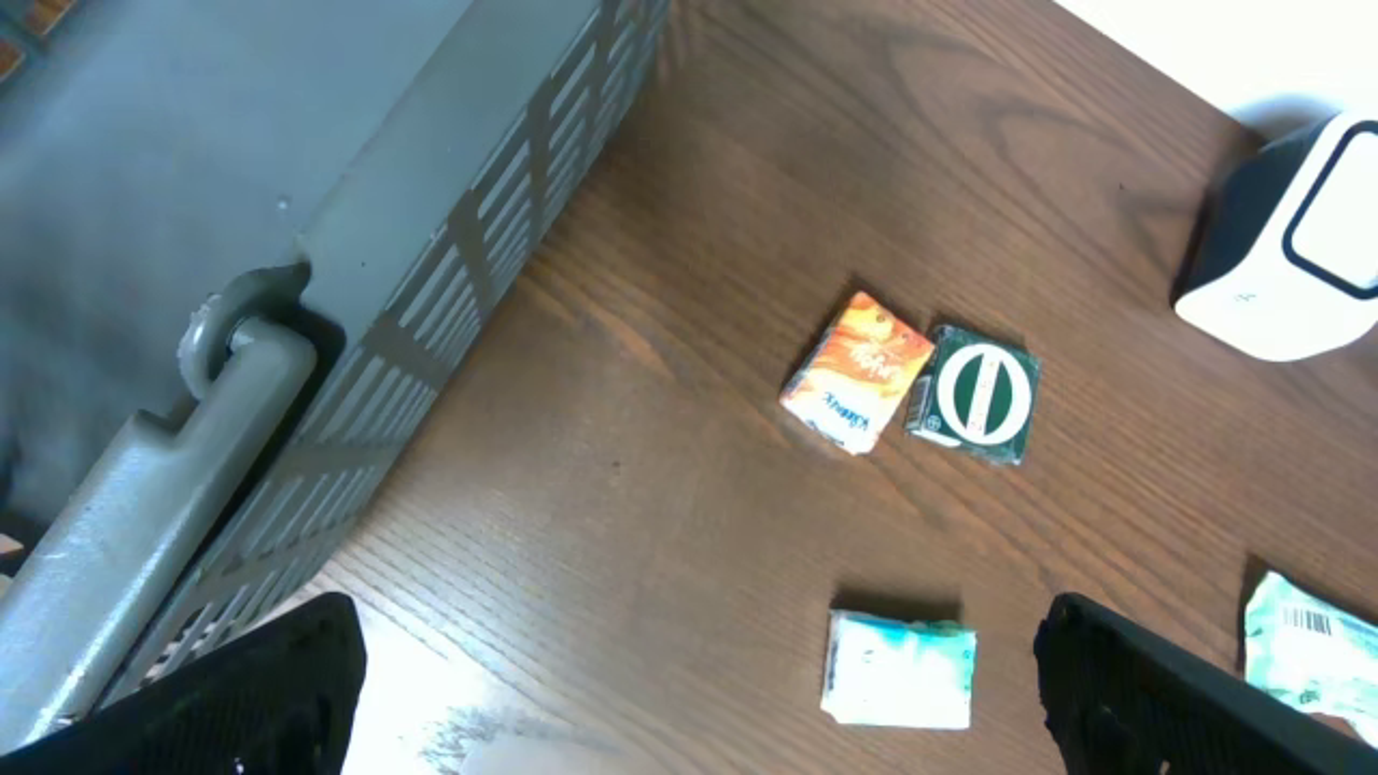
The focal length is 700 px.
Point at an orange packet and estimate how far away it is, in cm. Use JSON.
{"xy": [849, 386], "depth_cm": 36.9}
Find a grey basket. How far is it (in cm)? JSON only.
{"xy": [438, 205], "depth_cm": 17.7}
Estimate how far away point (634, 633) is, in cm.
36.5
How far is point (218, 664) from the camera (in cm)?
7.5
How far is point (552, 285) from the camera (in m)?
0.38
